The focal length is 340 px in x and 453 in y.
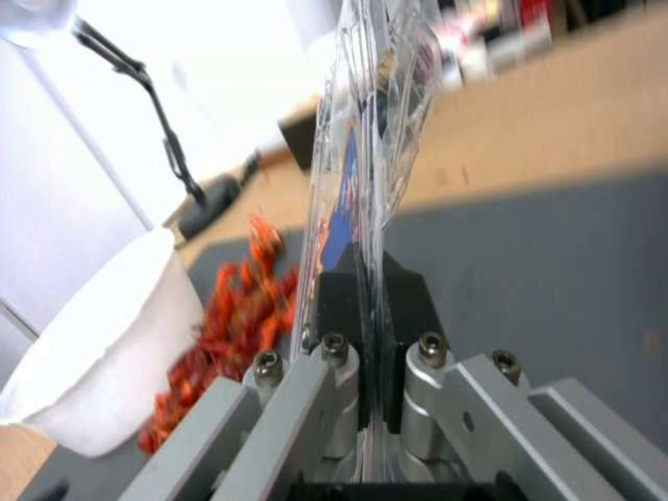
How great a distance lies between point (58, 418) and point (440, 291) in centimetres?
36.9

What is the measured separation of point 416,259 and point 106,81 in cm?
94.0

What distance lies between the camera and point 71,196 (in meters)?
1.080

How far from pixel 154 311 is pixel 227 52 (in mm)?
472

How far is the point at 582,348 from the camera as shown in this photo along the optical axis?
0.215 metres

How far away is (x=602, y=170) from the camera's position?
0.302 meters

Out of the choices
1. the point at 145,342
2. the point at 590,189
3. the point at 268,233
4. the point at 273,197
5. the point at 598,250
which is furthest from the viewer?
the point at 273,197

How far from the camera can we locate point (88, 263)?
3.685ft

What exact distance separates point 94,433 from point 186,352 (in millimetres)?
103

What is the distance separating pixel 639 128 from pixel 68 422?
58.4cm

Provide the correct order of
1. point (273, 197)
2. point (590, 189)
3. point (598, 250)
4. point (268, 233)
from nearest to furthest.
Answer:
point (598, 250) → point (590, 189) → point (268, 233) → point (273, 197)

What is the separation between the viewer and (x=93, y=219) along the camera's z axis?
1125 millimetres

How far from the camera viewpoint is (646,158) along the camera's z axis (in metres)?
0.286

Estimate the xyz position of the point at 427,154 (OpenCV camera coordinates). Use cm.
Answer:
(13.0, -10.7, 47.6)

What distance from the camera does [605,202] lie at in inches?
10.94

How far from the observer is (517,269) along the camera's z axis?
277mm

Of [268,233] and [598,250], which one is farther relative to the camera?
[268,233]

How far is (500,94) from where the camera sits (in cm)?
48.7

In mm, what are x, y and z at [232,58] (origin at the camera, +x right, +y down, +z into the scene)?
(-210, -297, 677)

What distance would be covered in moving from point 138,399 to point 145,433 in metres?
0.043

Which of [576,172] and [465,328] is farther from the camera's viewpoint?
[576,172]

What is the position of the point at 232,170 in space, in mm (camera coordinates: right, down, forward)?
(-261, -159, 851)

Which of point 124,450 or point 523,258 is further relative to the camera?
point 124,450
